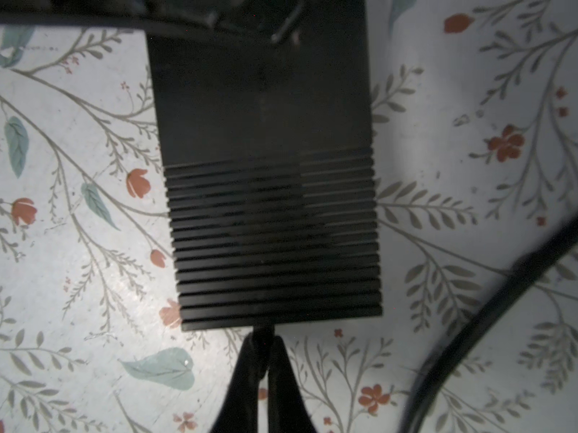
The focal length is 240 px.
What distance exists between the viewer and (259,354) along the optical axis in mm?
82

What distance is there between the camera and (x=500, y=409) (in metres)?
0.12

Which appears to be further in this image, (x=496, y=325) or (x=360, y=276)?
(x=496, y=325)

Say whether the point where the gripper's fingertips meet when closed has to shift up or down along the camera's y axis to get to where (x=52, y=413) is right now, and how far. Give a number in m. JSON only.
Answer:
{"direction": "down", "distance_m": 0.040}

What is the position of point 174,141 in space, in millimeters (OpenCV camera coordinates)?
(-36, -22, 73)

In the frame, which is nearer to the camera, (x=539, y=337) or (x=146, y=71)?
(x=146, y=71)

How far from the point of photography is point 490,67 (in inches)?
3.96

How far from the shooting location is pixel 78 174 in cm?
9.5

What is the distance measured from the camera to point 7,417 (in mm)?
106

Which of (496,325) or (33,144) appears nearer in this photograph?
(33,144)

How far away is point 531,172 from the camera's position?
0.11 m

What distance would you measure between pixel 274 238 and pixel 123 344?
9.0cm

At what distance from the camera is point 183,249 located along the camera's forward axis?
7.6 centimetres

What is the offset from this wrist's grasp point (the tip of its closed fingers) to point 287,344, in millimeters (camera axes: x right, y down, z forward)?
(9, 4, 15)

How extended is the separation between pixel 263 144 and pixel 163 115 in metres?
0.03

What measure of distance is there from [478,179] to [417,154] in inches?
1.03

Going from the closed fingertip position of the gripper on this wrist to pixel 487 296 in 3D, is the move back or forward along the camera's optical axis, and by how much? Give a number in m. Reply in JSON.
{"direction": "forward", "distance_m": 0.017}

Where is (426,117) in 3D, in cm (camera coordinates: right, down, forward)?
(5.4, -3.7, 10.1)

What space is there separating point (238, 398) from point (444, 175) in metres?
0.10

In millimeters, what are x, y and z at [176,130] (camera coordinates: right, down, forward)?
(-36, -25, 72)

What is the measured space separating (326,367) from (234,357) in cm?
4.1

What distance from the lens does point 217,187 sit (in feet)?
0.24

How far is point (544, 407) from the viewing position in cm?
12.0

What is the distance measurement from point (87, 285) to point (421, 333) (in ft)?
0.49

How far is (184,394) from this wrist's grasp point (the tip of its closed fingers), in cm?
5.0
